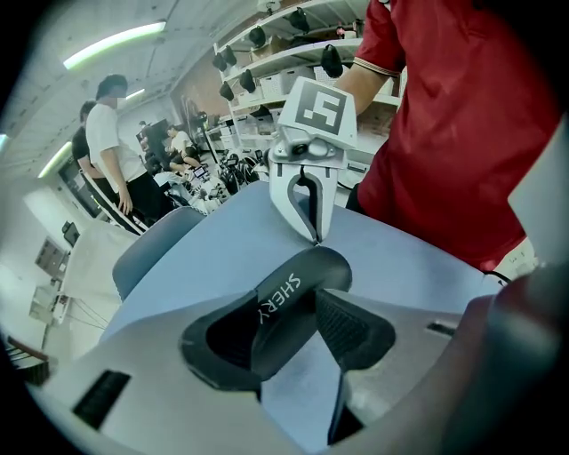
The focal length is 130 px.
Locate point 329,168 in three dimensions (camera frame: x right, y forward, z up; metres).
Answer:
(0.055, 0.161, 0.073)

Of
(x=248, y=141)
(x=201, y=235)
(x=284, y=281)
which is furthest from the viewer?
(x=248, y=141)

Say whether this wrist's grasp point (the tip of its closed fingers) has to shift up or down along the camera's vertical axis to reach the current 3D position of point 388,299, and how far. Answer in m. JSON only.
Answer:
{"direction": "down", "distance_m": 0.043}

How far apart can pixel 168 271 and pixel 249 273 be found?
0.531 feet

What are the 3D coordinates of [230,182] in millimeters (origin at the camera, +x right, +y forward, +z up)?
(-620, 1400, 480)

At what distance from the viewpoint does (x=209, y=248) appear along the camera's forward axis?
21.9cm

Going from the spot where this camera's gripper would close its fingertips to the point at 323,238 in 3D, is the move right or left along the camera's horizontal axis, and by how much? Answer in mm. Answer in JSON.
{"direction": "right", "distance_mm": 39}

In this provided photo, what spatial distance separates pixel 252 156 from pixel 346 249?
1674mm

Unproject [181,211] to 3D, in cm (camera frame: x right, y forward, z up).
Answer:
(-24.6, 26.9, 3.4)

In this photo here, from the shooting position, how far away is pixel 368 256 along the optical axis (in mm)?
180

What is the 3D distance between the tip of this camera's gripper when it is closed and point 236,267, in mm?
119

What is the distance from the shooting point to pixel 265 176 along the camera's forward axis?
133.4 centimetres

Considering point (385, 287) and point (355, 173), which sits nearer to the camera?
point (385, 287)

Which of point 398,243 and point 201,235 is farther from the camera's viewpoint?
point 201,235

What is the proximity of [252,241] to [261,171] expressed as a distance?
1.276 metres

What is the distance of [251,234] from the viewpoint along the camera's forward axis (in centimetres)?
23.1

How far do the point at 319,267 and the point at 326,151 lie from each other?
0.128 m

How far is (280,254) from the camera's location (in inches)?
7.87

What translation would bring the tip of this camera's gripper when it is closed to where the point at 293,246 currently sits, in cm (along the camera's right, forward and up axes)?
(0.4, 9.6, 2.1)

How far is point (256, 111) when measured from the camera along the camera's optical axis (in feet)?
4.103

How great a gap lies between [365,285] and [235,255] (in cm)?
19.7

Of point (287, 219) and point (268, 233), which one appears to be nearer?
point (287, 219)

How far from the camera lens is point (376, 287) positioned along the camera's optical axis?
150 mm

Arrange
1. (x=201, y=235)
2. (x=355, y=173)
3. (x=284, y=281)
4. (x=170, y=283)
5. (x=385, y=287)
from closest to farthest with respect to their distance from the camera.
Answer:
(x=284, y=281) → (x=385, y=287) → (x=170, y=283) → (x=201, y=235) → (x=355, y=173)

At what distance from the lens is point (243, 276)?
18.2 cm

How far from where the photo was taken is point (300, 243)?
0.685 ft
